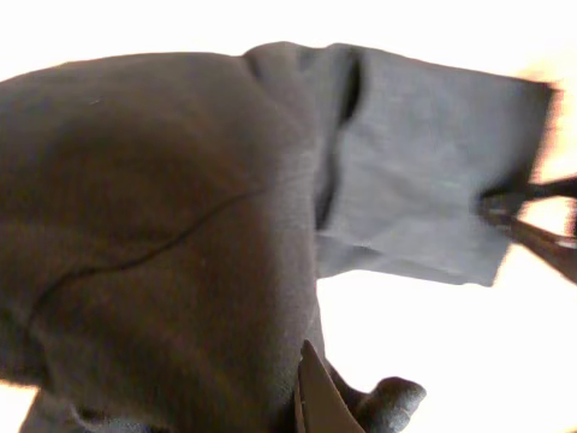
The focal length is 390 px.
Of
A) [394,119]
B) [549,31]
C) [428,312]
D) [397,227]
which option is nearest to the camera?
[394,119]

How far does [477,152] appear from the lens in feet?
0.814

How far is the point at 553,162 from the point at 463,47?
0.398 feet

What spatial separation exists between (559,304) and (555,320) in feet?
0.054

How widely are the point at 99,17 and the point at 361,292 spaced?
0.273m

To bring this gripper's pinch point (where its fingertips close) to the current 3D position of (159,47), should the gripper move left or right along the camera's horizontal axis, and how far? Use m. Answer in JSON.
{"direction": "left", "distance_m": 0.080}

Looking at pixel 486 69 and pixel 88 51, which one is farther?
pixel 486 69

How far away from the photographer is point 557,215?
0.315 metres

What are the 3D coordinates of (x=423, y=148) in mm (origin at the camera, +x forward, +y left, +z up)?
(240, -82, 41)

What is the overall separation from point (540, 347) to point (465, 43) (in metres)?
0.285

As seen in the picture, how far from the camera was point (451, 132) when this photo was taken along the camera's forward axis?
241 millimetres

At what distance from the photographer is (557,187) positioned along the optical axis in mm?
241

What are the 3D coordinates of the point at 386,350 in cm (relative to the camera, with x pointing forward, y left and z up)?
(34.9, -8.7, -11.9)

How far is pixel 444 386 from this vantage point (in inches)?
14.62

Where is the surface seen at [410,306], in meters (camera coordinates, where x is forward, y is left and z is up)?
(0.336, -0.104, -0.077)

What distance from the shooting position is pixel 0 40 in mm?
236

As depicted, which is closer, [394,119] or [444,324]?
[394,119]

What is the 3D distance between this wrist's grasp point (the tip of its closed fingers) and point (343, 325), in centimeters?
25.2

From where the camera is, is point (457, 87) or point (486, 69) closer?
point (457, 87)

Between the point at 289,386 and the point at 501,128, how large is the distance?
0.236 m

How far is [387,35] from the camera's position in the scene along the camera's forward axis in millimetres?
265

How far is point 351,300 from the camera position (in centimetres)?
32.7

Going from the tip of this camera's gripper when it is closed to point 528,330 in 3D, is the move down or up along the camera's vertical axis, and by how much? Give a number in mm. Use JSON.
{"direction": "down", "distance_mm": 71}

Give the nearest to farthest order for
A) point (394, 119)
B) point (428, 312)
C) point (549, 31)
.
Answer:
point (394, 119)
point (549, 31)
point (428, 312)

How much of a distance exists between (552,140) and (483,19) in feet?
0.357

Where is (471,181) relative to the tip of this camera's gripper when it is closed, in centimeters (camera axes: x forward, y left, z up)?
(15.8, -12.1, 5.7)

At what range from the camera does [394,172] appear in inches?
9.55
